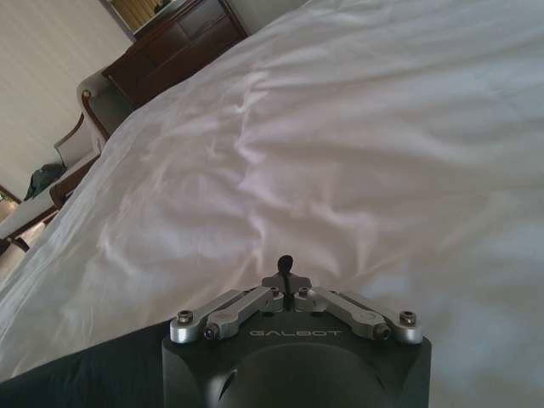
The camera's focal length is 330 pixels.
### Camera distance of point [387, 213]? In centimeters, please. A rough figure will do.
It's 25 centimeters away.

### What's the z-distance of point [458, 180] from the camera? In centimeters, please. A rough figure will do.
Point [458, 180] sits about 23 centimeters away.

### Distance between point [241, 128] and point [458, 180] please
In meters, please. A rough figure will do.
Around 0.36 meters, point to point.

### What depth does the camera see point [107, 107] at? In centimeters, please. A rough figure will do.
I'd say 280 centimeters.

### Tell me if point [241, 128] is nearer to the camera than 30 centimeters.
no

